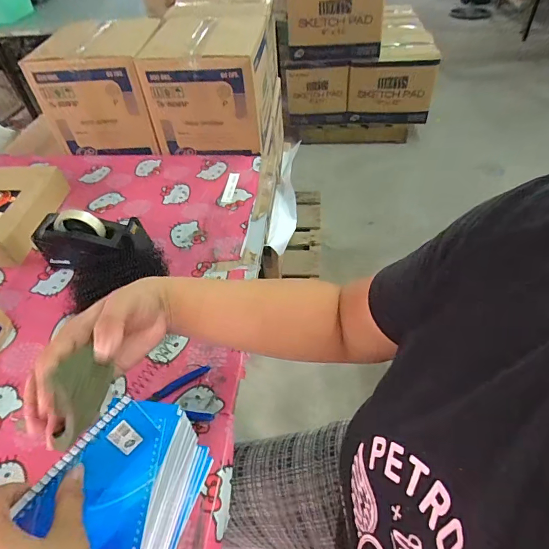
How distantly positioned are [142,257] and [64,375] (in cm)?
48.1

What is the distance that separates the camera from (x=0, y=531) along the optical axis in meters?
0.27

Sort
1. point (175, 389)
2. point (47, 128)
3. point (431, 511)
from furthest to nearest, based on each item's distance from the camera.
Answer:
1. point (47, 128)
2. point (175, 389)
3. point (431, 511)

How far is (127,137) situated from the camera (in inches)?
40.03

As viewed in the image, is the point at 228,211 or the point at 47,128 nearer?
the point at 228,211

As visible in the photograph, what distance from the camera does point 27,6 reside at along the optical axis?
203.2 centimetres

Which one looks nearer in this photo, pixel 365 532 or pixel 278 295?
pixel 365 532

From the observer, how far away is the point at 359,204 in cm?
190.0

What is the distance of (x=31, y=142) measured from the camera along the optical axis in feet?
3.34

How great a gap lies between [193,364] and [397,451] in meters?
0.42

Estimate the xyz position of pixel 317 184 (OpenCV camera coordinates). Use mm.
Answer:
(213, -448, 1885)

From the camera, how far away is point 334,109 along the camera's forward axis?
2.08m

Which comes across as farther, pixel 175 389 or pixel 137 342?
pixel 175 389

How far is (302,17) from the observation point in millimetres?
1715

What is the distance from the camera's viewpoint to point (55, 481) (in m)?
0.32

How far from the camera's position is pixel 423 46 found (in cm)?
203.8

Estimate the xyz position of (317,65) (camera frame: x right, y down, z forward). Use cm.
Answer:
(21.7, -105.0, 188.6)

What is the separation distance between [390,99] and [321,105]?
36.7 cm

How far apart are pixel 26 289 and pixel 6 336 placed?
0.11 meters

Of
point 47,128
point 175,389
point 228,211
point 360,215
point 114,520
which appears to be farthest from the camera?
point 360,215

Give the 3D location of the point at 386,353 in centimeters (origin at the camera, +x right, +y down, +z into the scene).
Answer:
(11.5, 8.0, 40.7)

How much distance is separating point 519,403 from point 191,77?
0.90 metres

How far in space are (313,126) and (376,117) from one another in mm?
353
